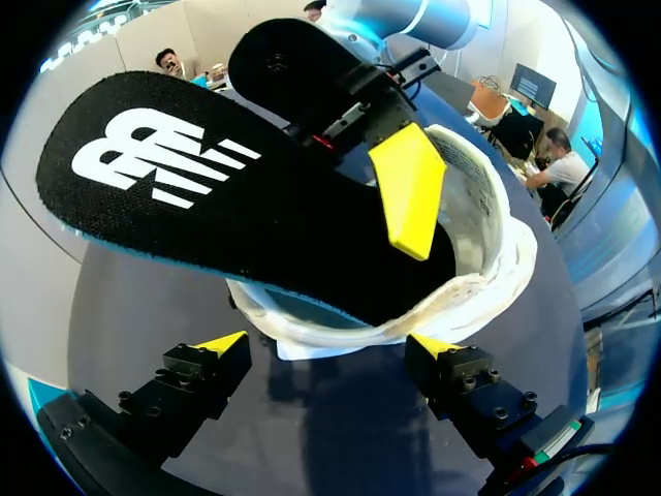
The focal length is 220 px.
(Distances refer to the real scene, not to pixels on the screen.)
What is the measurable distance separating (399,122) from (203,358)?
0.412 ft

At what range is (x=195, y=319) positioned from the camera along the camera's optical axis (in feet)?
0.658

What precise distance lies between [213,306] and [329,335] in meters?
0.160

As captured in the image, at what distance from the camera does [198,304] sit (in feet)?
0.688

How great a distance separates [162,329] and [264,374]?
0.473 ft

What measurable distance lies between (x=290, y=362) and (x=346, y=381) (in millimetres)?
53

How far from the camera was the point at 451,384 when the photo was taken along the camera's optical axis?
61mm

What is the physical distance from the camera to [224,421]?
0.147 metres

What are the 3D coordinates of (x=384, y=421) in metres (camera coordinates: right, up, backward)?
(0.049, -0.146, -0.144)

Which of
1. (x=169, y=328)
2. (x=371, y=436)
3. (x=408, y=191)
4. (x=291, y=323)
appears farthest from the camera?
(x=169, y=328)

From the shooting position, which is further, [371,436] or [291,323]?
[371,436]

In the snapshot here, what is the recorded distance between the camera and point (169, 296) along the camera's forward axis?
0.216 metres

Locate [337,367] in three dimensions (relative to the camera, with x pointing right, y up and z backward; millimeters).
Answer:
(7, -100, -173)

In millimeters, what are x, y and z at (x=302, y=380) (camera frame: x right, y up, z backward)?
(-23, -113, -169)

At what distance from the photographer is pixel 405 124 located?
0.264 ft

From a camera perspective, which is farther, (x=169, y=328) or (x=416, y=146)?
(x=169, y=328)

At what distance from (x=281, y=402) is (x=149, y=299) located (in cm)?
21.9

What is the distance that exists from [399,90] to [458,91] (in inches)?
55.40

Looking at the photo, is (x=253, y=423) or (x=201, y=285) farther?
(x=201, y=285)

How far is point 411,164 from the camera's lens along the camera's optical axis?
0.237 feet

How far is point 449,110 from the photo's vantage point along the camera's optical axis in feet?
1.331

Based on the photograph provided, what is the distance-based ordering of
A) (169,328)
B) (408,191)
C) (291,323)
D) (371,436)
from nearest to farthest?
1. (408,191)
2. (291,323)
3. (371,436)
4. (169,328)

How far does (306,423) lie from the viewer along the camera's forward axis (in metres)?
0.148
